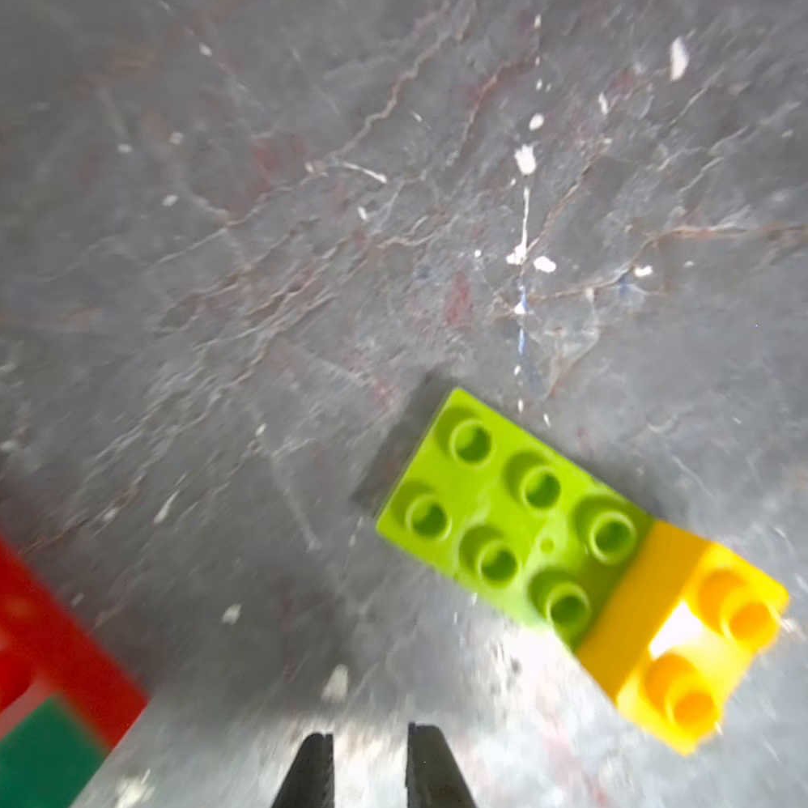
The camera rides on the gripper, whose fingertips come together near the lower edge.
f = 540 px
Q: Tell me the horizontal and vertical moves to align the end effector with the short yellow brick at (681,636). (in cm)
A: 5.2 cm right, 2.3 cm up
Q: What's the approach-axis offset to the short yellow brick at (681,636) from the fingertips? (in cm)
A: 0.7 cm
